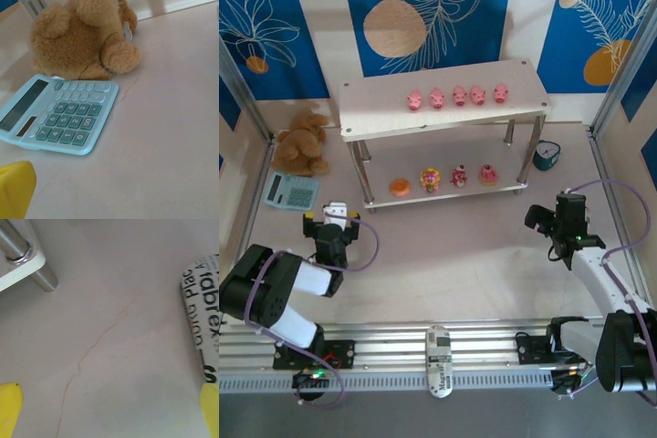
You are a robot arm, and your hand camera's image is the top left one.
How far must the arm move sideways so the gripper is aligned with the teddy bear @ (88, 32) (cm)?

About 7 cm to the left.

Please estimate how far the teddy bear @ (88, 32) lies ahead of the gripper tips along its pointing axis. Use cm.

I'd say 23 cm.

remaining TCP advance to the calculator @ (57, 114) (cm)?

16 cm forward.

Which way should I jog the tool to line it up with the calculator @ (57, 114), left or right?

I'm going with left.

